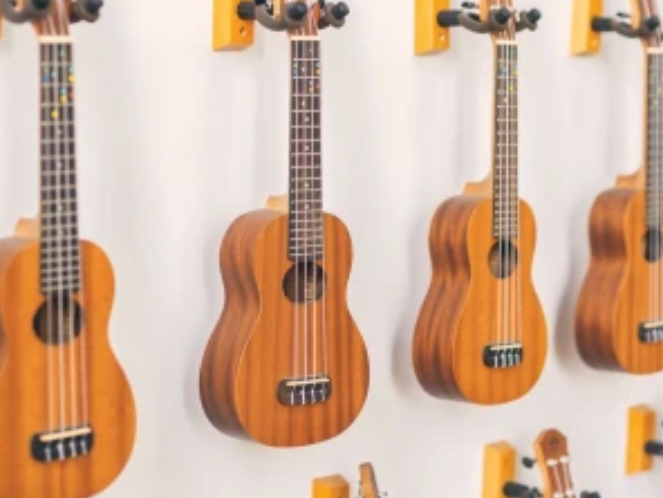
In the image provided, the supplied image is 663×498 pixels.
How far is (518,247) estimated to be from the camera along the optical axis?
8.00 ft

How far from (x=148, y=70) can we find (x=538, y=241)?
3.20ft

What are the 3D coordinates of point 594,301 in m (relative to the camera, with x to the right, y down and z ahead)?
(0.54, 0.11, 2.68)

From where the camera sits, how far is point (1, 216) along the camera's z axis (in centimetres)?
199

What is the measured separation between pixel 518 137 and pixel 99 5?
1.02 m

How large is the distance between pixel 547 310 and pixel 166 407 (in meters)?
0.93

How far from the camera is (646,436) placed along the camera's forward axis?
295 cm

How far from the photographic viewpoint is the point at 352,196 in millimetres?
2430

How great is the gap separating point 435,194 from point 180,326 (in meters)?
0.61

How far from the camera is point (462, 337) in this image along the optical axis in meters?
2.36

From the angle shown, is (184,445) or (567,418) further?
(567,418)

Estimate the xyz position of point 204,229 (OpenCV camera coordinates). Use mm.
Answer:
(-215, -32, 2231)

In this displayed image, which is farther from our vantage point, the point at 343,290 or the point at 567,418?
the point at 567,418

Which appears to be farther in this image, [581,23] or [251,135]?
[581,23]

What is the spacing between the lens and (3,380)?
1809mm

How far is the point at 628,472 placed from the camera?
2.94 meters

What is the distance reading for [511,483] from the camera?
8.67 ft

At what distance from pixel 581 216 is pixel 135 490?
1.16 meters

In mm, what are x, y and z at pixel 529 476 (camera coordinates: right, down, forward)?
(420, 482, 2770)

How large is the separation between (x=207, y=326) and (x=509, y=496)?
2.62 ft

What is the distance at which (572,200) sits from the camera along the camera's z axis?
2.79m
